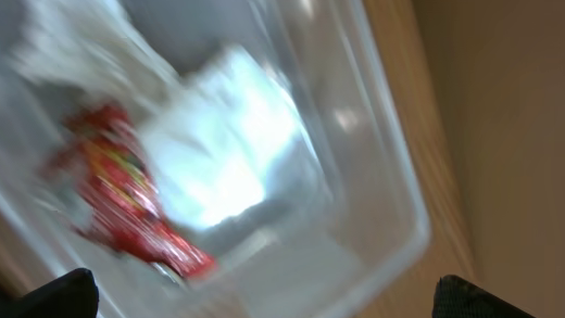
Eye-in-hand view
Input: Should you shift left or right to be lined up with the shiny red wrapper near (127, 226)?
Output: For the shiny red wrapper near (127, 226), it's left.
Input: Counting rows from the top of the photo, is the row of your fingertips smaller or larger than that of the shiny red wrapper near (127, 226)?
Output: The row number is larger for the fingertips.
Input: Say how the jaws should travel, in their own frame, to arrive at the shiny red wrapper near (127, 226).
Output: It's 8.5 cm to the left, 5.6 cm down and 10.5 cm forward.
